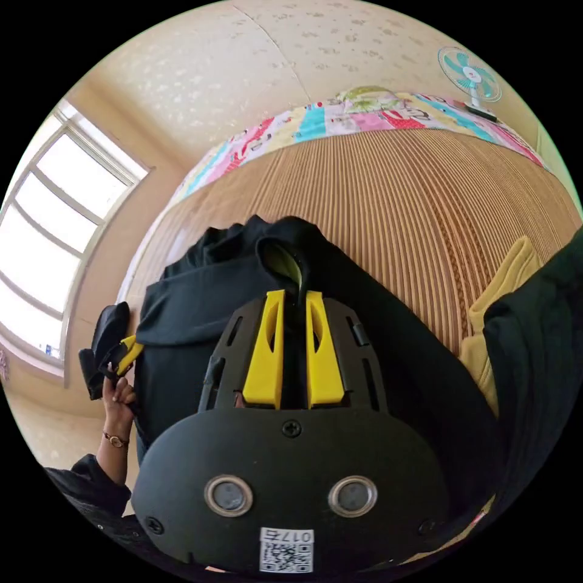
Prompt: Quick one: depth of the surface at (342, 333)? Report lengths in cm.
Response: That's 8.5 centimeters.

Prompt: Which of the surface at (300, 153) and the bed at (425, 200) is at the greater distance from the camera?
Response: The surface at (300, 153) is farther.

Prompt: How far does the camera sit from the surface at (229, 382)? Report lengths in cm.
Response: 6.3 centimeters from the camera.

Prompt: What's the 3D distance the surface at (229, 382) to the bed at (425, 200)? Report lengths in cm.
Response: Around 30.2 centimeters, point to point.

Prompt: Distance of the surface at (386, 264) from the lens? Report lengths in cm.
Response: About 17.1 centimeters from the camera.

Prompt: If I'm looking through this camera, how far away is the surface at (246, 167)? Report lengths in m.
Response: I'd say 0.442 meters.

